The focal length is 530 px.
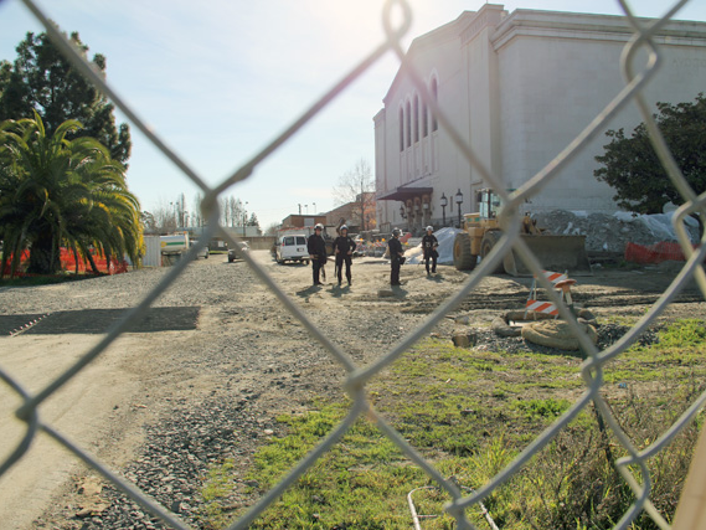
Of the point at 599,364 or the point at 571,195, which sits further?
the point at 571,195

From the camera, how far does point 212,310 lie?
36.7 ft

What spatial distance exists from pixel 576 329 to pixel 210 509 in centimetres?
254

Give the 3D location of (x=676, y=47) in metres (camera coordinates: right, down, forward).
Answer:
(18.77, -12.58, 30.12)

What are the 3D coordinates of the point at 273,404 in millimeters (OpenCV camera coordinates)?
(-717, 1260, 4826)

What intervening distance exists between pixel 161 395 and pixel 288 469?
2178mm

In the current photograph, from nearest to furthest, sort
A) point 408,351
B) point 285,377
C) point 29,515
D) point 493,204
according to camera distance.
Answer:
point 29,515 → point 285,377 → point 408,351 → point 493,204

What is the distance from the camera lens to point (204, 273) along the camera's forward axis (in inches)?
916

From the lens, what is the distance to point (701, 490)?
2.88 feet

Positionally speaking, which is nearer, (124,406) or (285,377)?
(124,406)

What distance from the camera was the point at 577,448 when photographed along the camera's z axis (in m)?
2.60

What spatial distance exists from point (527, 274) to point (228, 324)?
10.0 m

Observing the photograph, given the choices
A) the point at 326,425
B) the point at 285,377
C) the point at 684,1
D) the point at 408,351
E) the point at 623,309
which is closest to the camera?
the point at 684,1

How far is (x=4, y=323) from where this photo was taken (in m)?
9.63

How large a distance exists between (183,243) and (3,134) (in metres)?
19.8

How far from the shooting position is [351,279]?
17.6m

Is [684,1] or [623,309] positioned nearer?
[684,1]

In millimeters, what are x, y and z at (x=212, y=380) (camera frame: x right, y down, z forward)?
(-1478, 1220, 5648)

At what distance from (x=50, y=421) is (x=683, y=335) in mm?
7586

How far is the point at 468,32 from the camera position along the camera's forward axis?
33.5 meters

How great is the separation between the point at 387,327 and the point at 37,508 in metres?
6.43

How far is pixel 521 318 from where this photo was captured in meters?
8.68

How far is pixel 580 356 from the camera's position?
648 cm
